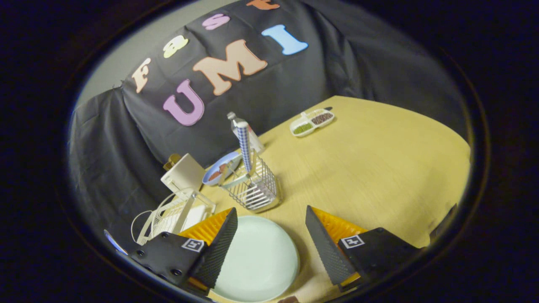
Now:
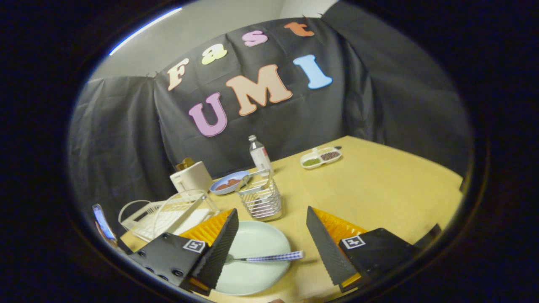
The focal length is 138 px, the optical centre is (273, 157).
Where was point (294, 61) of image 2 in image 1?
[263, 33]
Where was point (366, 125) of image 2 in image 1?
[353, 84]
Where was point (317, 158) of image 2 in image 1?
[308, 123]
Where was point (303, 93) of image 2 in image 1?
[279, 60]
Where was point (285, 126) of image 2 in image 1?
[266, 96]
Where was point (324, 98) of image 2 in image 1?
[302, 62]
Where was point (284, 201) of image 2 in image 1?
[280, 182]
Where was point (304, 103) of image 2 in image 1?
[282, 69]
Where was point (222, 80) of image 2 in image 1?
[188, 67]
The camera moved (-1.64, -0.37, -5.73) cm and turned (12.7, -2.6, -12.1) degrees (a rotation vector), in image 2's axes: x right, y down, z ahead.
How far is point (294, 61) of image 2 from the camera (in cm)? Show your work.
In image 1: (263, 33)
Lens distortion: too large to triangulate
Estimated depth ≈ 68.9 cm
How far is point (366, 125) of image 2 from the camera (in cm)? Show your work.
In image 1: (353, 84)
Lens distortion: too large to triangulate
Estimated depth ≈ 67.5 cm
